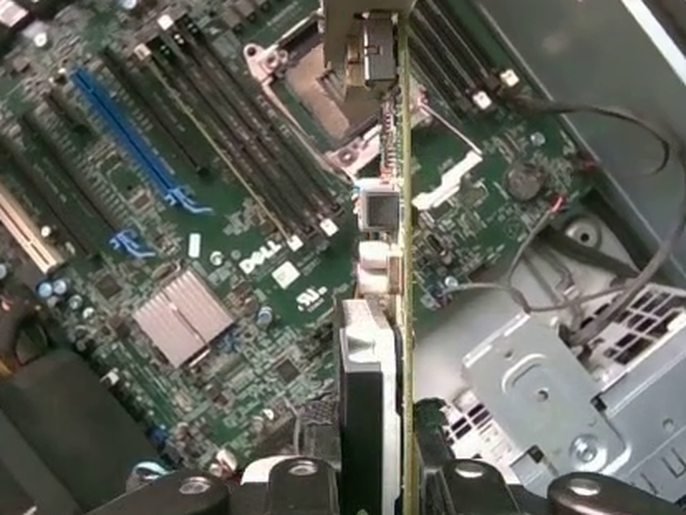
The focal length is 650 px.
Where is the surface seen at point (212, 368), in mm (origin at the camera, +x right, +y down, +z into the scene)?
(-78, 67, 396)

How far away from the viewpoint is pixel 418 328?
0.404 metres

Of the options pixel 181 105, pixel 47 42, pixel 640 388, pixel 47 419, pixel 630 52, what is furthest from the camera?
pixel 47 42

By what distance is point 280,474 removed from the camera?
108 millimetres

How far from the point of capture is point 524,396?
32.1 cm

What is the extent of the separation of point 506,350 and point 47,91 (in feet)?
0.973

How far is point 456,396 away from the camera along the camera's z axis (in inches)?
16.35

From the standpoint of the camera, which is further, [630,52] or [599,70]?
[599,70]

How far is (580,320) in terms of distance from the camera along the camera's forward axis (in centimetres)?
40.4

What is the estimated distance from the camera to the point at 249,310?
394 mm

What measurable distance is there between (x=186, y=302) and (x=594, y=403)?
22.9 cm

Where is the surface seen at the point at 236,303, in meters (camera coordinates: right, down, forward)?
(-0.064, 0.028, 0.394)

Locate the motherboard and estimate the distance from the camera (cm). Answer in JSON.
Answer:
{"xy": [224, 260], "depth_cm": 39.1}

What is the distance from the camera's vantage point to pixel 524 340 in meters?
0.319

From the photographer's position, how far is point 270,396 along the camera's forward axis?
1.309 feet

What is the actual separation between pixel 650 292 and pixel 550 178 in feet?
0.287

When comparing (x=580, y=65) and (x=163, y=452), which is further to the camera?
(x=163, y=452)

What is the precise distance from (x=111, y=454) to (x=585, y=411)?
235mm

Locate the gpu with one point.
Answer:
(383, 212)
